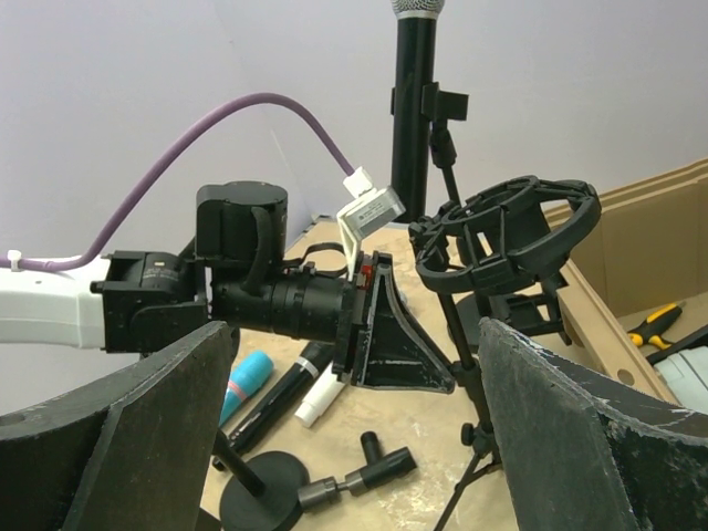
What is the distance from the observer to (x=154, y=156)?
83.5 centimetres

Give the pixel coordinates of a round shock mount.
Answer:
(503, 237)

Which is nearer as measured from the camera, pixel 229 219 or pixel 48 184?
pixel 229 219

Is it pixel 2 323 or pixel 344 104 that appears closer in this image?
pixel 2 323

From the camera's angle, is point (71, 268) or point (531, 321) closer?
point (71, 268)

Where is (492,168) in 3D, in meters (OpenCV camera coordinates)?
(0.212, -0.148, 0.734)

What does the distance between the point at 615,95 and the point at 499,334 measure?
556 millimetres

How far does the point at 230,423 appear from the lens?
2.176ft

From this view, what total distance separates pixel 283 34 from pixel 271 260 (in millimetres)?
602

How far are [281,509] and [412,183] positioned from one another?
37.1cm

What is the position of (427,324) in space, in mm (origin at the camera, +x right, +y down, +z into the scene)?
(104, 84, 679)

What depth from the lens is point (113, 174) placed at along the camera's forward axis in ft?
2.589

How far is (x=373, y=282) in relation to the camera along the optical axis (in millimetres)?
365

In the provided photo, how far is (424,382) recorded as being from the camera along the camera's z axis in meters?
0.393

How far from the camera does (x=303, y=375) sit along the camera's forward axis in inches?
25.48

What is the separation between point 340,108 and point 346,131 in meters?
0.042

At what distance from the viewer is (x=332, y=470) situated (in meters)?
0.547

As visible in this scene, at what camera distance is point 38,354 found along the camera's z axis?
2.434ft
